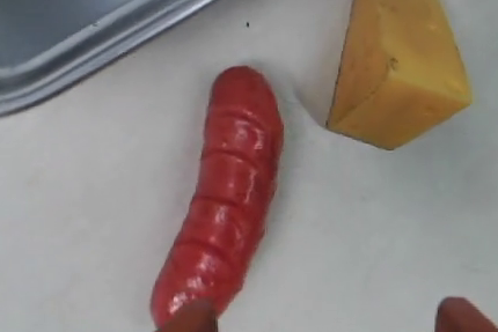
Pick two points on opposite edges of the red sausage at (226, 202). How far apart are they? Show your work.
True size ≈ 2.5 cm
Opposite edges: (195, 194), (266, 214)
Size in pixels = √((266 - 195)² + (214 - 194)²) = 74 px
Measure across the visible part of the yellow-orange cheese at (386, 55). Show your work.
True size ≈ 4.9 cm
Opposite edges: (343, 46), (467, 73)
Size in pixels = √((467 - 343)² + (73 - 46)²) = 127 px
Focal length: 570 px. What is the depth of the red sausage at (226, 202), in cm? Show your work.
Distance from the camera = focal length · true size / size in pixels = 570 · 2.5 / 74 = 19.3 cm
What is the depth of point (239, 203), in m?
0.185
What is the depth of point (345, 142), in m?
0.231
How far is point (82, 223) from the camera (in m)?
0.196
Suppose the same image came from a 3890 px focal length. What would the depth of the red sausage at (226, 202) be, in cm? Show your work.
Distance from the camera = focal length · true size / size in pixels = 3890 · 2.5 / 74 = 131.4 cm
